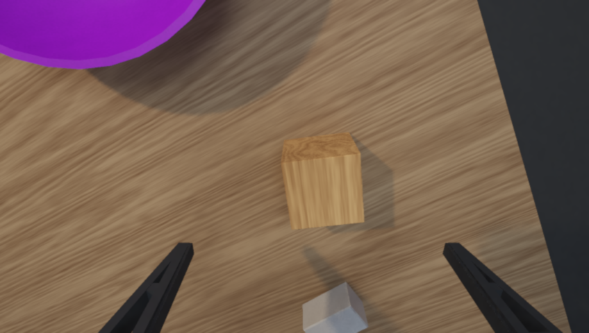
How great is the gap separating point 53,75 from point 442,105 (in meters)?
0.203

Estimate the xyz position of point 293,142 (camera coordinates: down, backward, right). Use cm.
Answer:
(-1.3, -16.6, -0.1)

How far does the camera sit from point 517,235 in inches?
7.65

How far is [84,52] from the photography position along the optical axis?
0.396ft

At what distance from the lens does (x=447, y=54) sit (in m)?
0.155

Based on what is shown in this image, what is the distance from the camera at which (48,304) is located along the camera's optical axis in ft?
0.722

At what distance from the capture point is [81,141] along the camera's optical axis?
17.5 cm

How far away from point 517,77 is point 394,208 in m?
0.093

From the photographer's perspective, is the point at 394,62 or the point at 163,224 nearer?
the point at 394,62

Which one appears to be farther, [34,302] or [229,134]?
[34,302]

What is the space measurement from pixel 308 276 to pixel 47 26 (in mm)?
189

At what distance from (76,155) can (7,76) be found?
50 mm

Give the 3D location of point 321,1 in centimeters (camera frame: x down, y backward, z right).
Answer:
(-7.8, -14.7, 1.3)

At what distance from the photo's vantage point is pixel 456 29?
15.1 cm

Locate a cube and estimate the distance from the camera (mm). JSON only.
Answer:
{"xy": [323, 181], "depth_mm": 143}

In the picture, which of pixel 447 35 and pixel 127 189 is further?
pixel 127 189

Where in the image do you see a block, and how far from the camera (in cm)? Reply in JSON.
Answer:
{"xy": [335, 312], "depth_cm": 19.3}

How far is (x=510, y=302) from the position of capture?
0.092 m

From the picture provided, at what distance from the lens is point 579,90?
16.2cm
